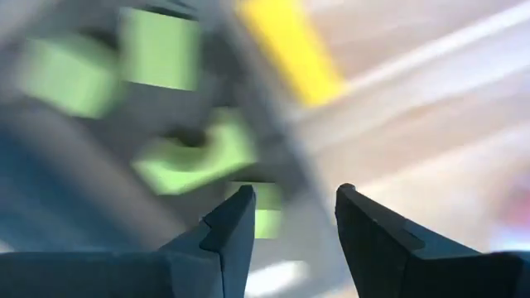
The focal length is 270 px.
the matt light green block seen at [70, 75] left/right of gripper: left
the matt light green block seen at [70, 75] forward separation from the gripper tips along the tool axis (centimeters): 4.7
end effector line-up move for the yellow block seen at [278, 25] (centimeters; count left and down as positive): 0.4, -7.1
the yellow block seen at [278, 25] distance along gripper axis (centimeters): 7.3
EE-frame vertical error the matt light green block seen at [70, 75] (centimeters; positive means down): -4.5
